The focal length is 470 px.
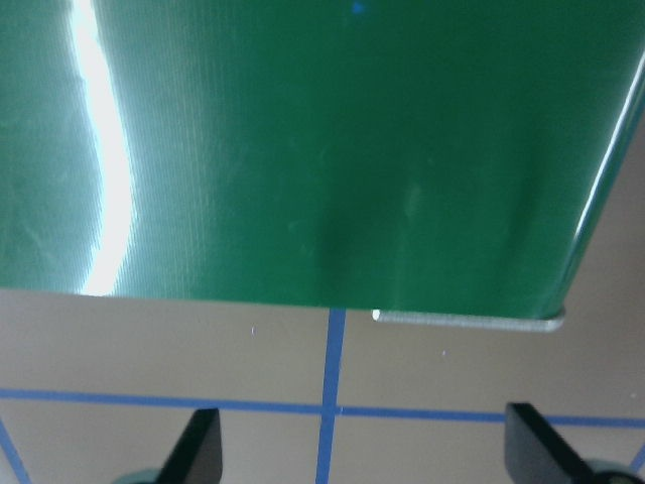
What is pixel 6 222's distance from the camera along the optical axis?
175 millimetres

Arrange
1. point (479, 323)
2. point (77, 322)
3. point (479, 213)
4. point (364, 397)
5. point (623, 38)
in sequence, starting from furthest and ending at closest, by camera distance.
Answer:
point (364, 397) → point (77, 322) → point (479, 323) → point (479, 213) → point (623, 38)

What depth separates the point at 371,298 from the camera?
18.7 cm

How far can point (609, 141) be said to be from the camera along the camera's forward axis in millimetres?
155

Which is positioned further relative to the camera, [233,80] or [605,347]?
[605,347]

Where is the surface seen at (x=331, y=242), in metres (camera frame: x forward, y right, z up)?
(0.175, 0.002, 0.000)

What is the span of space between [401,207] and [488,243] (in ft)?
0.119

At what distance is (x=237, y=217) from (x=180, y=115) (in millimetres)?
40

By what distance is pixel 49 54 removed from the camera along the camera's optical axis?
14.6 cm

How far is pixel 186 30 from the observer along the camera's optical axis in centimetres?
14.1

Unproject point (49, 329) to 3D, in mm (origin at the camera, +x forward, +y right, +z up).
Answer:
(293, -174, -55)

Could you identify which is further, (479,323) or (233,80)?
(479,323)

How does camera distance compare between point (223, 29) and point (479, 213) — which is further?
point (479, 213)

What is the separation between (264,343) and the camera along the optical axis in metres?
0.296

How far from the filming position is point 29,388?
322 mm

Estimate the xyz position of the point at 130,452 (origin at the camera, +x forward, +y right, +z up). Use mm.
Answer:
(357, -150, -162)

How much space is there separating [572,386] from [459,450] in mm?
96

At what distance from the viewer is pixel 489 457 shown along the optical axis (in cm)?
35.2

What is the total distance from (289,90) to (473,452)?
313mm

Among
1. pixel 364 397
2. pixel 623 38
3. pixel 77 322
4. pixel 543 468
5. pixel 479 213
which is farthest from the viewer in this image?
pixel 364 397

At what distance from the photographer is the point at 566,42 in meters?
0.140

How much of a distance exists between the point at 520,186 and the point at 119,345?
257mm

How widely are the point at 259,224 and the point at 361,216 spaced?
0.038 meters
